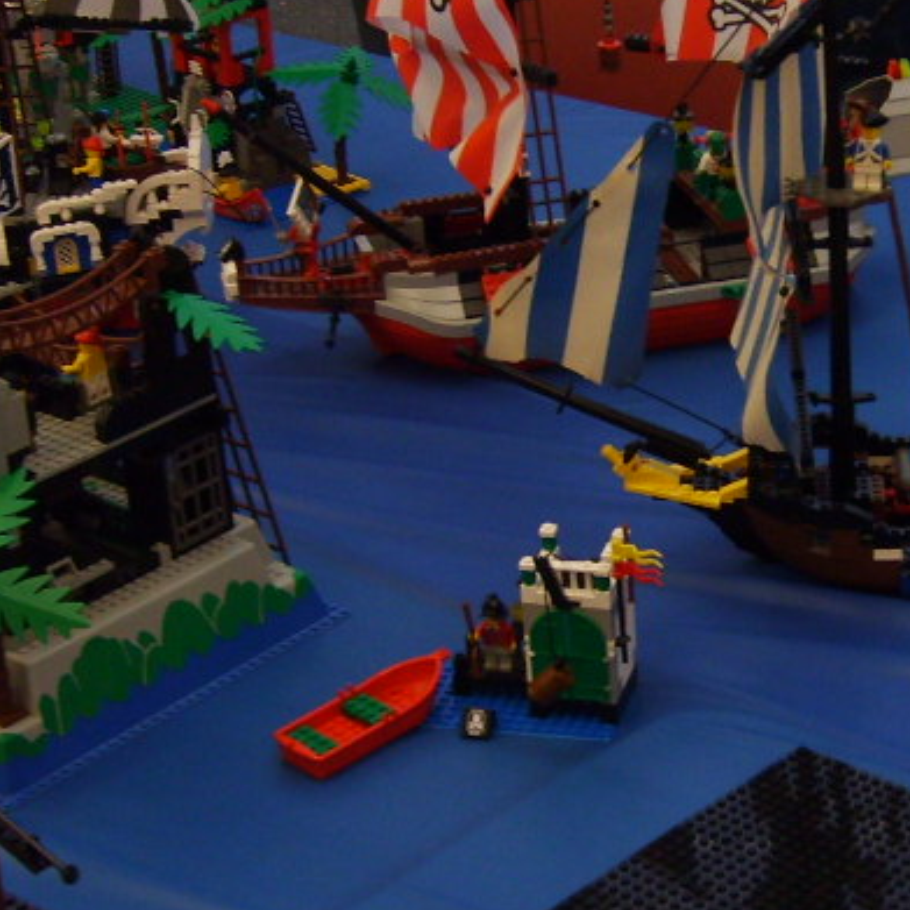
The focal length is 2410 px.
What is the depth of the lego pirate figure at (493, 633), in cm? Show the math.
Opposite edges: (495, 592), (494, 685)
Physical span ≈ 5.1 cm
Apparent span = √((495 - 494)² + (685 - 592)²) = 93 px
Depth = focal length · physical span / apparent span = 2410 · 5.1 / 93 = 132.2 cm
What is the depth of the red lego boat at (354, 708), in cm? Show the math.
Opposite edges: (281, 757), (451, 659)
Physical span ≈ 10.5 cm
Apparent span = √((451 - 281)² + (757 - 659)²) = 196 px
Depth = focal length · physical span / apparent span = 2410 · 10.5 / 196 = 129.1 cm
